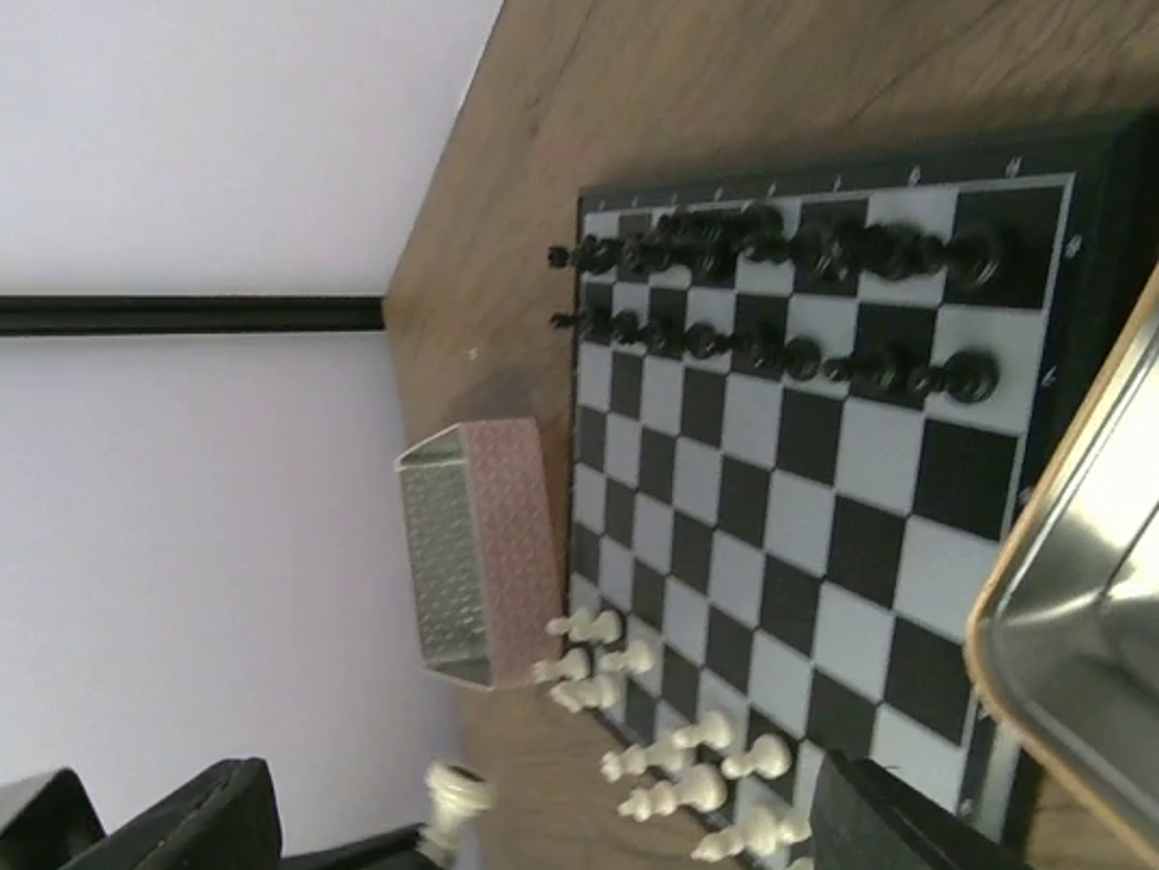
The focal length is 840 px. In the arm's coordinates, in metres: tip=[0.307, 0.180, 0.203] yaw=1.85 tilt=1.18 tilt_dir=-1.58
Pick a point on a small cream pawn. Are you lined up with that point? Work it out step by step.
Small cream pawn: at (765, 759)
Spot straight below the gripper: right of the picture
Error right in the picture: about -0.163 m
Error up in the picture: about -0.100 m
Picture right, in the arm's axes = (cos(yaw), sin(yaw)) = (cos(1.85), sin(1.85)) = (-0.276, 0.961)
Picture up, in the arm's axes = (-sin(yaw), cos(yaw)) = (-0.961, -0.276)
Move = error right * picture right + error up * picture up = -0.163 * (-0.276, 0.961) + (-0.100) * (-0.961, -0.276) = (0.141, -0.129) m
Goal = tip + move = (0.307, 0.180) + (0.141, -0.129) = (0.448, 0.051) m
Length of the move = sqrt(0.141^2 + (-0.129)^2) = 0.191 m
Lined up (within 0.02 m)? 0.191 >= 0.02, so no
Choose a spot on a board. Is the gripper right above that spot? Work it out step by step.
Board: at (789, 532)
Spot straight below the gripper: right of the picture
Error right in the picture: about -0.163 m
Error up in the picture: about -0.013 m
Picture right, in the arm's axes = (cos(yaw), sin(yaw)) = (cos(1.85), sin(1.85)) = (-0.276, 0.961)
Picture up, in the arm's axes = (-sin(yaw), cos(yaw)) = (-0.961, -0.276)
Move = error right * picture right + error up * picture up = -0.163 * (-0.276, 0.961) + (-0.013) * (-0.961, -0.276) = (0.057, -0.153) m
Goal = tip + move = (0.307, 0.180) + (0.057, -0.153) = (0.364, 0.027) m
Length of the move = sqrt(0.057^2 + (-0.153)^2) = 0.163 m
Lined up (within 0.02 m)? 0.163 >= 0.02, so no
